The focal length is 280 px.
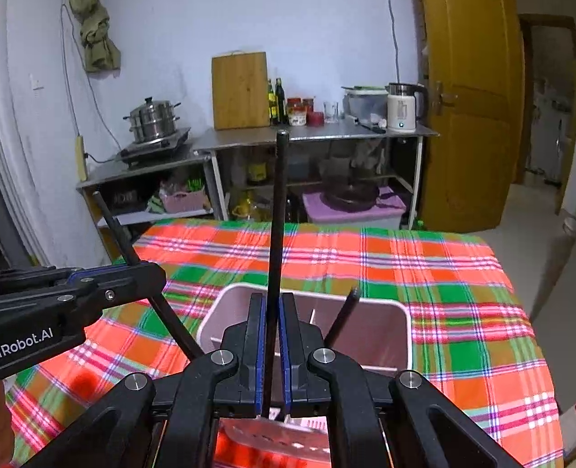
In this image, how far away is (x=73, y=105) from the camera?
3.289 feet

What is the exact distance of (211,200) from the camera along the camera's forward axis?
128.4cm

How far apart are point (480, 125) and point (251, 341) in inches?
70.77

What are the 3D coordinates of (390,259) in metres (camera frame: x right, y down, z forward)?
(0.179, 0.044, 0.459)

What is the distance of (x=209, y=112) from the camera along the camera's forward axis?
1477 millimetres

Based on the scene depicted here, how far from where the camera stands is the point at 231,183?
154.6cm

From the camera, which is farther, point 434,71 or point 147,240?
point 434,71

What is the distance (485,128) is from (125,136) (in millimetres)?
2234

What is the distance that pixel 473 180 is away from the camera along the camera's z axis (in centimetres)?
146.5

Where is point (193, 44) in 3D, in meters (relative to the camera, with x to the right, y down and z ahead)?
(-0.522, -1.088, 1.255)

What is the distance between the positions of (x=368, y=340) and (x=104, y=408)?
0.205 meters

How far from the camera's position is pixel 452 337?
11.62 inches

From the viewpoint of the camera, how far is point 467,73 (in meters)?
1.110

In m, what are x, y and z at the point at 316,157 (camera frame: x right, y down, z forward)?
(0.167, -0.441, 1.569)

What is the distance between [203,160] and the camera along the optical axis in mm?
1148

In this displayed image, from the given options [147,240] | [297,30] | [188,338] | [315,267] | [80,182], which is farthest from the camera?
[297,30]

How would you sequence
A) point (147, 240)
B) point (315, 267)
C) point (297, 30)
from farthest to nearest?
1. point (297, 30)
2. point (147, 240)
3. point (315, 267)

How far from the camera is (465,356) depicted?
268 mm

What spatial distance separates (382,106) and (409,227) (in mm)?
686

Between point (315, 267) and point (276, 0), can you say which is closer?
point (315, 267)

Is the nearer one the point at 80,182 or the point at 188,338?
the point at 188,338

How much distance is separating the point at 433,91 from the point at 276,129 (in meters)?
0.873

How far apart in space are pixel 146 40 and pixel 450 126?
1.812 m
